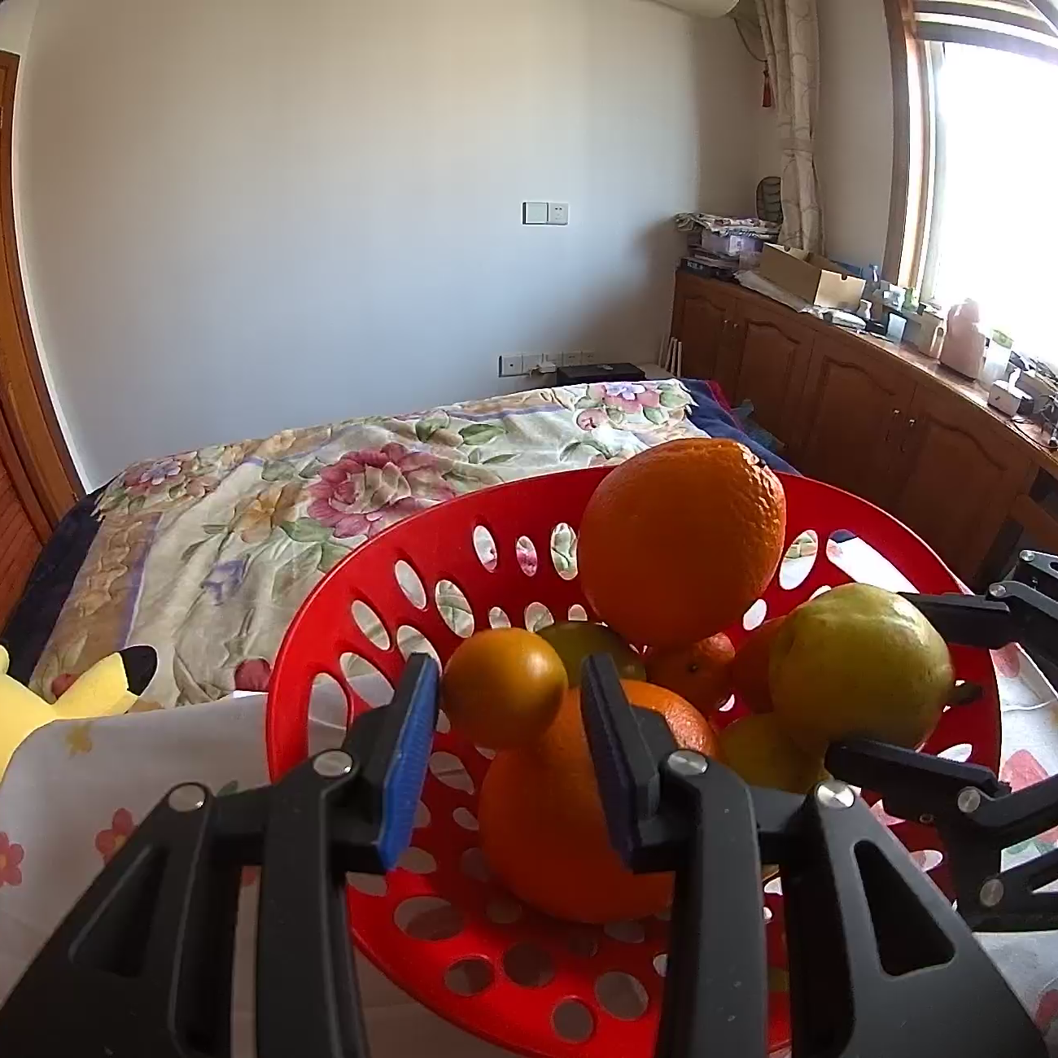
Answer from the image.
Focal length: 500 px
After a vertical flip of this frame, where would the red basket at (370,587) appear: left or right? left
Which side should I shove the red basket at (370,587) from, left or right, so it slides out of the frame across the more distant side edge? left
